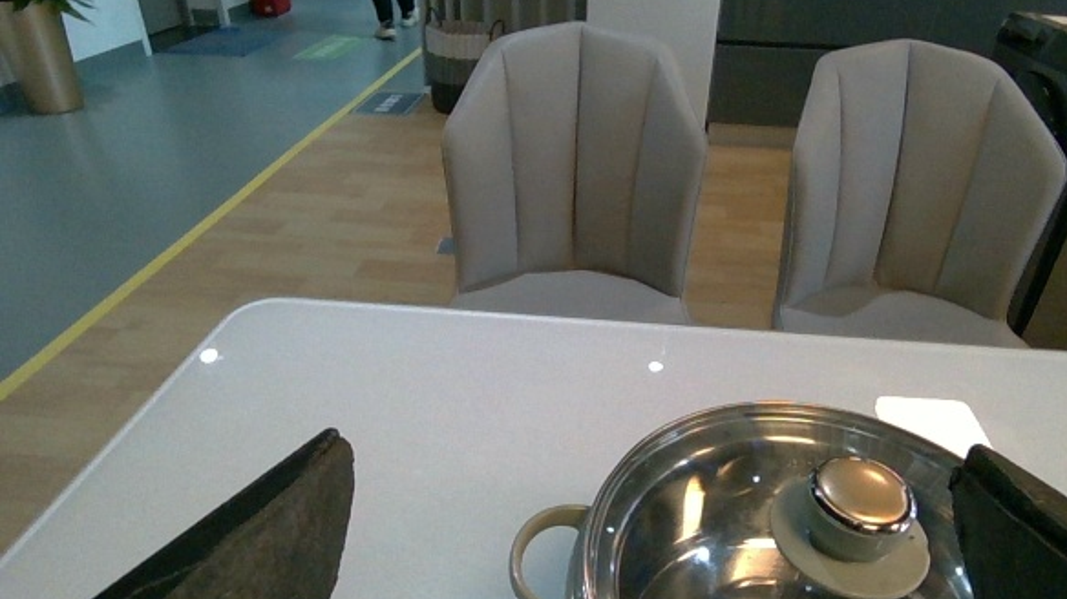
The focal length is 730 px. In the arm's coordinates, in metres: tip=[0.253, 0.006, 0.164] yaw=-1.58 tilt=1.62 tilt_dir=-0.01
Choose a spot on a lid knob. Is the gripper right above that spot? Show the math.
Lid knob: at (863, 499)
Spot straight below the gripper: below the picture
Offset right in the picture: about 0.117 m
Offset up in the picture: about 0.159 m
Picture right, in the arm's axes = (cos(yaw), sin(yaw)) = (cos(-1.58), sin(-1.58)) = (-0.009, -1.000)
Picture up, in the arm's axes = (-sin(yaw), cos(yaw)) = (1.000, -0.009)
Move = offset right * picture right + offset up * picture up = 0.117 * (-0.009, -1.000) + 0.159 * (1.000, -0.009) = (0.158, -0.118) m
New position = tip + move = (0.253, 0.006) + (0.158, -0.118) = (0.411, -0.112) m
Length of the move = sqrt(0.158^2 + (-0.118)^2) = 0.197 m
Lined up (within 0.02 m)? 0.197 >= 0.02, so no
